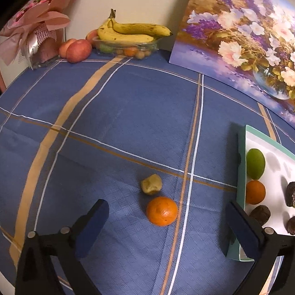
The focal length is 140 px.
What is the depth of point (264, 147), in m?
0.252
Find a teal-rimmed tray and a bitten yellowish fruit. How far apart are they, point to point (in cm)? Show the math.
Teal-rimmed tray: pixel (240, 158), depth ≈ 21.3 cm
Bitten yellowish fruit: pixel (151, 183), depth ≈ 15.9 cm
Gap across the image ≈ 14.6 cm
Depth gap = 21.3 - 15.9 = 5.4 cm
Distance = √(gap across the image² + depth gap²) = √(14.6² + 5.4²) = 15.6 cm
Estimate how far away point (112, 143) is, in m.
0.189
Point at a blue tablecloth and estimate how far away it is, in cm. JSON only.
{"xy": [122, 117], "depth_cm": 21.0}
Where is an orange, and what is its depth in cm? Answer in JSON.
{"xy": [161, 210], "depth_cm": 13.8}
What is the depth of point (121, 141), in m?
0.193
